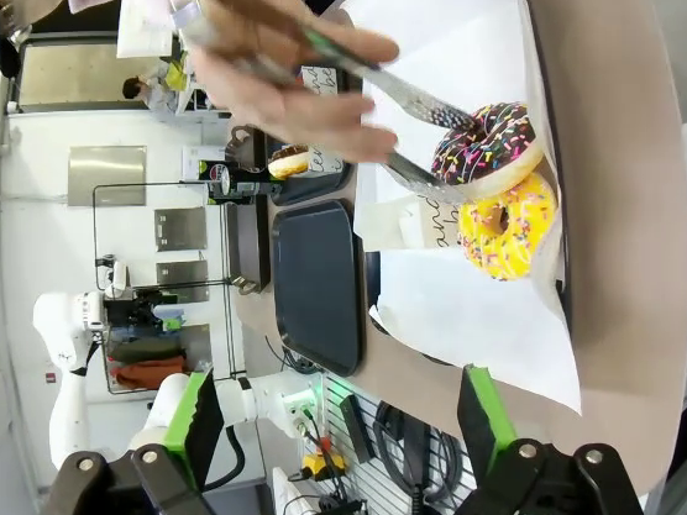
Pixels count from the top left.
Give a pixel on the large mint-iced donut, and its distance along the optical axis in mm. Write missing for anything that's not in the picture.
missing
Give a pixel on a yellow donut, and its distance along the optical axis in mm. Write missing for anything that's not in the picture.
<508, 227>, 329 mm
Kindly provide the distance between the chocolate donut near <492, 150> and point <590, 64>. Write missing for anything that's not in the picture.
107 mm
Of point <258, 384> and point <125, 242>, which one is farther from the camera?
point <125, 242>
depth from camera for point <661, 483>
251 mm
